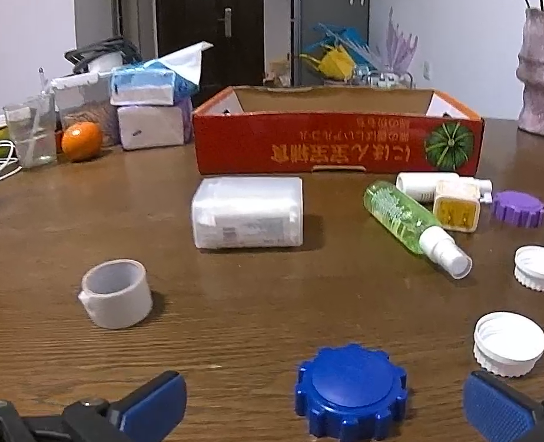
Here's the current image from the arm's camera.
| larger camera distance point (353, 118) or point (504, 42) | point (504, 42) |
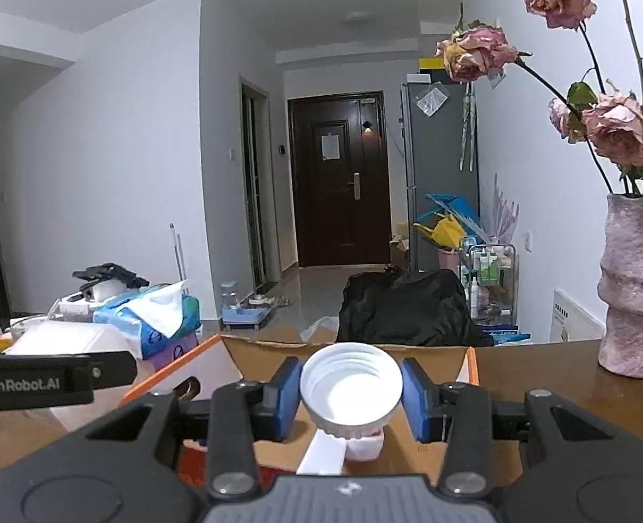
| larger camera distance point (150, 190) or point (293, 66) | point (293, 66) |
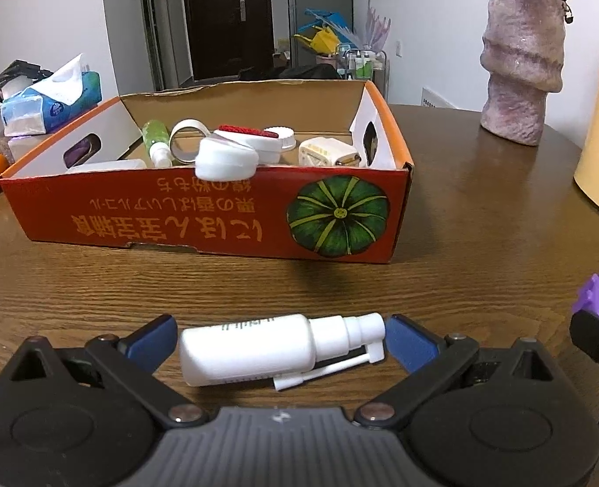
| larger camera distance point (76, 102) or point (119, 283) | point (76, 102) |
